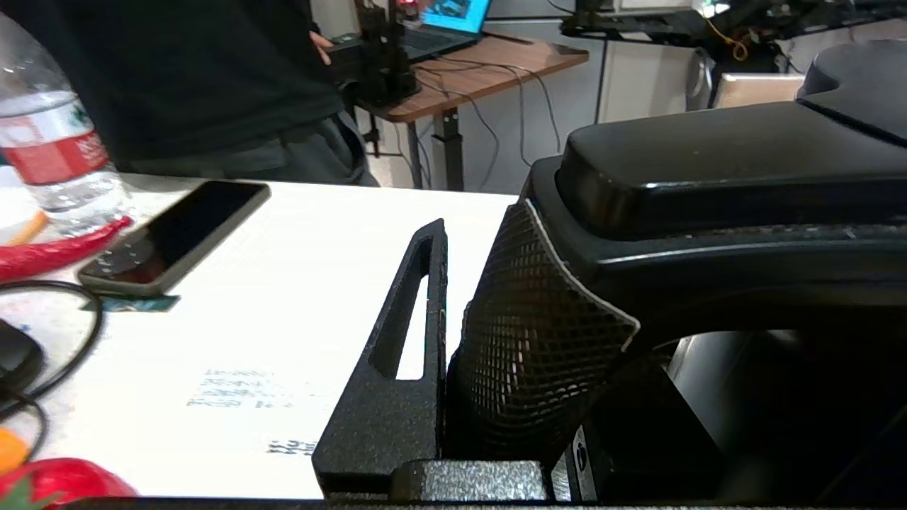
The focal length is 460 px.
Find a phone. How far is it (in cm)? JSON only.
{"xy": [139, 268], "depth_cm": 35.0}
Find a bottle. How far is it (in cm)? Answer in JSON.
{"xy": [52, 146], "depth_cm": 35.2}
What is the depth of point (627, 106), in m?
1.509
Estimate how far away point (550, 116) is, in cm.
149.2
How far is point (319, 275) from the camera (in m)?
0.354
